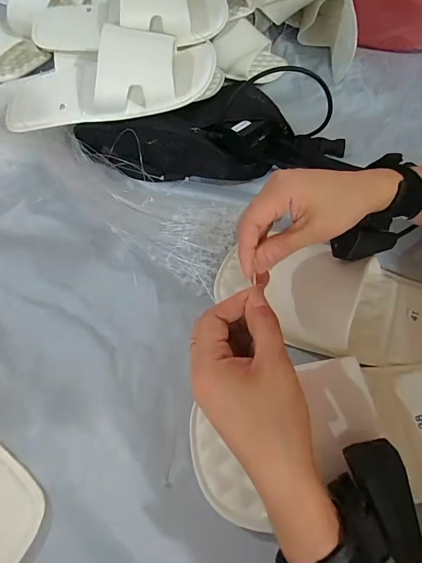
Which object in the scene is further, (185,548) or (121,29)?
(121,29)

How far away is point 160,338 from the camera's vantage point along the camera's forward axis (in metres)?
0.382

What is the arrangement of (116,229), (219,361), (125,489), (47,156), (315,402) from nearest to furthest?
(219,361) < (315,402) < (125,489) < (116,229) < (47,156)

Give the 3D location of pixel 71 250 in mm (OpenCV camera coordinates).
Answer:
(-156, -39, 434)

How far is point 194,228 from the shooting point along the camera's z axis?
0.408 m

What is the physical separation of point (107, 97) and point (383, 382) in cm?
42.9

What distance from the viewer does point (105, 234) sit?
43.1cm

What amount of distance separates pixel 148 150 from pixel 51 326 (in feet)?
0.723

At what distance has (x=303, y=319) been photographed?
1.060 feet

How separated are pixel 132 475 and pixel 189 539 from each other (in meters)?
0.063

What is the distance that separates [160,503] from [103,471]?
53mm

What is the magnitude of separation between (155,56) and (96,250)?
0.822 feet

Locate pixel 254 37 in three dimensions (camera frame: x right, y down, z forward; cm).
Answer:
(6.7, -38.4, 52.8)

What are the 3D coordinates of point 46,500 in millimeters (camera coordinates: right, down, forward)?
(-127, 166, 337)

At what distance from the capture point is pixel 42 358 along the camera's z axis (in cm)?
37.7

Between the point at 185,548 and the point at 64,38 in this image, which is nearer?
the point at 185,548

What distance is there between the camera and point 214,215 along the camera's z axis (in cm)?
41.4

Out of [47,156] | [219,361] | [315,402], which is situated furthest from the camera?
[47,156]

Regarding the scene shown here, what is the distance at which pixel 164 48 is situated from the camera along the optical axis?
44.0 cm

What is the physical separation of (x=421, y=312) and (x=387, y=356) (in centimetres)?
5.6

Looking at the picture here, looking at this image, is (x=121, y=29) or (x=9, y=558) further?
(x=121, y=29)

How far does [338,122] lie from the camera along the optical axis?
0.476 metres

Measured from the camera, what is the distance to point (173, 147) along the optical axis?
1.433 ft
